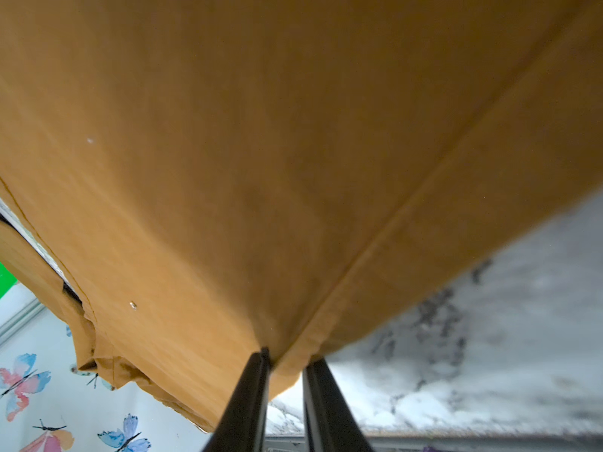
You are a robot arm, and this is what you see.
(1) How do the point at x=26, y=124 and the point at x=352, y=107 compare, which is closer to the camera?
Solution: The point at x=352, y=107.
(2) What's the distance to the point at x=261, y=331 from the camera position?
Solution: 100 mm.
(3) please estimate depth for the point at x=213, y=172
Solution: 61 mm.
(4) Looking at this photo, is the point at x=18, y=431 or the point at x=541, y=407 farther from where the picture was taken?
Solution: The point at x=18, y=431.
(5) I want to know how far the point at x=18, y=431 is from the point at x=541, y=407.
Solution: 1078 mm.
